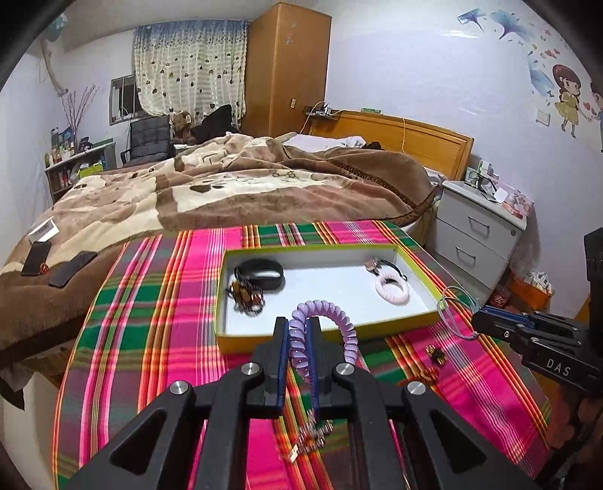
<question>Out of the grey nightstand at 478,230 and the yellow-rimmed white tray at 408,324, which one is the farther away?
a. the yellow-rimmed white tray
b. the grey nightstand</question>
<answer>b</answer>
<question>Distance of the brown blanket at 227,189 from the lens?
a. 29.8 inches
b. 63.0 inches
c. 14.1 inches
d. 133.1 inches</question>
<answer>a</answer>
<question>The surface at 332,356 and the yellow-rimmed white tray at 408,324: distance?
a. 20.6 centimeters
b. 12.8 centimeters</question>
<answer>a</answer>
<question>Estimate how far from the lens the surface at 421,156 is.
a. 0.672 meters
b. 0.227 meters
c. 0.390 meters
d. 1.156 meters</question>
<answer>d</answer>
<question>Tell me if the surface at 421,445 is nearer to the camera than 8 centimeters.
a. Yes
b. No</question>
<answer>a</answer>
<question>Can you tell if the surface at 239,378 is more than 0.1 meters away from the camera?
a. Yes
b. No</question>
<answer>b</answer>
